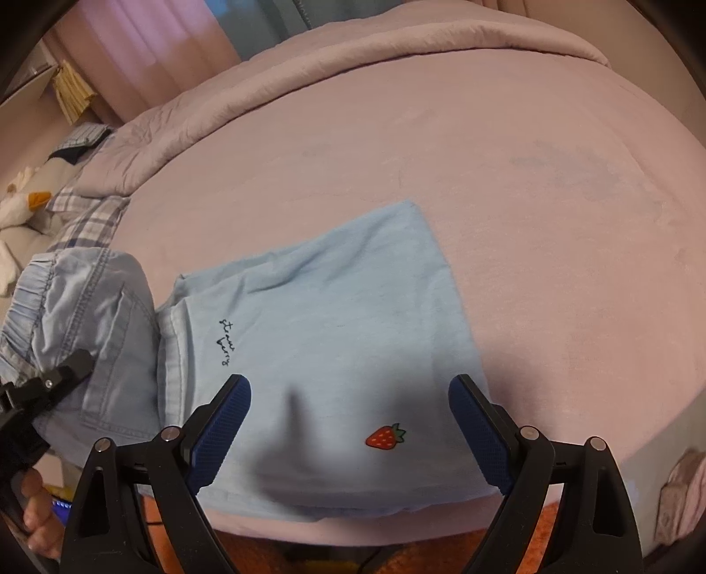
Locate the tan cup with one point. not visible
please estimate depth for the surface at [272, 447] 14.7cm
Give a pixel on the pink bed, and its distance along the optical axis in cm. [485, 154], 20.1cm
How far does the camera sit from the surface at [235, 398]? 10.0cm
